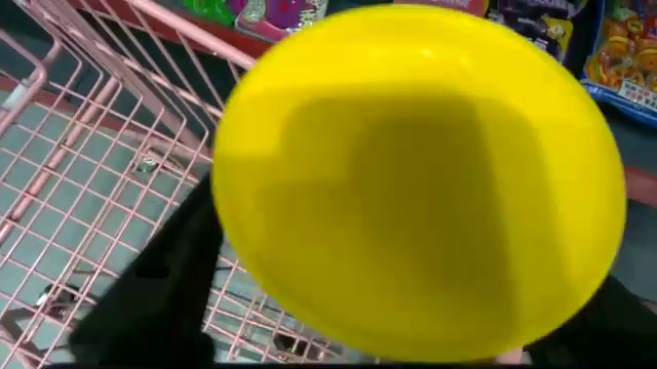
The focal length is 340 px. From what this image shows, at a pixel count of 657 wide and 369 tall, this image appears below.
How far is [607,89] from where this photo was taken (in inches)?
15.50

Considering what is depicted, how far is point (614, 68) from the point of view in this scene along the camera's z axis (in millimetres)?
402

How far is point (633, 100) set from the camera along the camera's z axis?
0.39 meters

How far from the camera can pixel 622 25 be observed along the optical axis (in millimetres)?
417

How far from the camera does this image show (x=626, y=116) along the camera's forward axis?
1.351ft

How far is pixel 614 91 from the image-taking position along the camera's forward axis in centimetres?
39.3

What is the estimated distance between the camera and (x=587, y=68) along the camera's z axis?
40.1 cm

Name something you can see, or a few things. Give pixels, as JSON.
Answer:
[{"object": "yellow lid", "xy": [421, 179]}]
